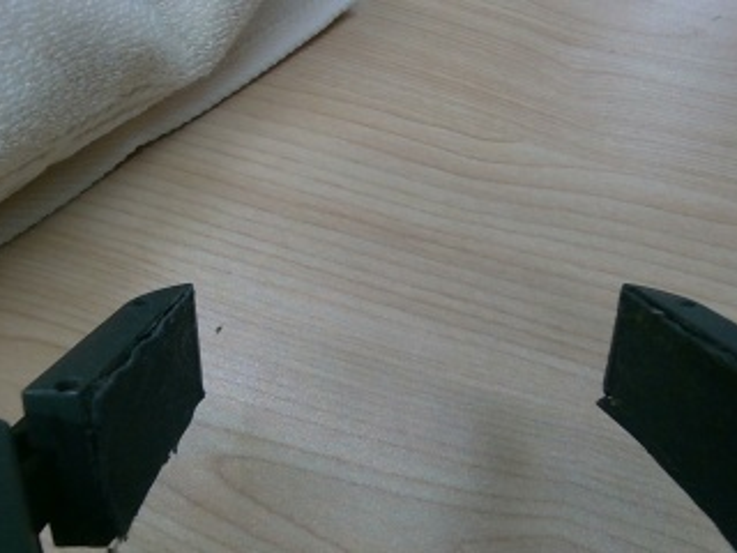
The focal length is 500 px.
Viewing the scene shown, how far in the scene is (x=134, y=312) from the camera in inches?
3.21

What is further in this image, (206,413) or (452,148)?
(452,148)

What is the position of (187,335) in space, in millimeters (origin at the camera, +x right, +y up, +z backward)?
(-33, -11, -90)

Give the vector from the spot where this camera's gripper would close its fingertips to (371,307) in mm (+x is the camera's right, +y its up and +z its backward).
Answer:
(-6, -2, -25)

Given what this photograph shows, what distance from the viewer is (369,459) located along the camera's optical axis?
0.12 metres

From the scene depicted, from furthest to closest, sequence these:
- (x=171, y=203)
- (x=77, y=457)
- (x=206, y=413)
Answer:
(x=171, y=203) → (x=206, y=413) → (x=77, y=457)

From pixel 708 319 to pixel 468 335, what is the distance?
0.07 m

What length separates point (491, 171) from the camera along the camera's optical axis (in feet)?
0.54

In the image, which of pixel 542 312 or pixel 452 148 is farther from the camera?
pixel 452 148

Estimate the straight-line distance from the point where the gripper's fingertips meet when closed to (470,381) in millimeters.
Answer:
33

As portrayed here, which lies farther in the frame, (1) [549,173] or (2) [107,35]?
(1) [549,173]

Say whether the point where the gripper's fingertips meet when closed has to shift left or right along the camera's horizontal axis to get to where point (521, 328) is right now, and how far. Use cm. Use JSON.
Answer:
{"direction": "right", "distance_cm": 3.5}

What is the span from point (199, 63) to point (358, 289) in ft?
0.30

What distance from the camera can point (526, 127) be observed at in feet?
0.58

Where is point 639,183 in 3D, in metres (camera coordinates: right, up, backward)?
(0.089, 0.031, -0.166)

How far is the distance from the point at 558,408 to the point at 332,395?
5.7 cm

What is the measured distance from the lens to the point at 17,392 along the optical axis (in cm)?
12.0

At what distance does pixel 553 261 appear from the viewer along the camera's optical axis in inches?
5.86

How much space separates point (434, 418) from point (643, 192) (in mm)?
104

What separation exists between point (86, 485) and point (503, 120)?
0.16m

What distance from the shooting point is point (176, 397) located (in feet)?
0.28

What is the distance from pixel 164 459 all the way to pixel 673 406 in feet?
0.26

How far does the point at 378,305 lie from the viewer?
13.8 cm

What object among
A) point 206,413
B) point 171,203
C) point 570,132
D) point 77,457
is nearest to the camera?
point 77,457

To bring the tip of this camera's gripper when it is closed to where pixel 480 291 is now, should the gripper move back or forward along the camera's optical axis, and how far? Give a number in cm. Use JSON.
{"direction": "forward", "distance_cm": 3.0}

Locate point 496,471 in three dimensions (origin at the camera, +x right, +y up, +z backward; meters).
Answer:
(0.030, -0.046, -0.119)

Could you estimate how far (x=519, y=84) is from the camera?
0.19 meters
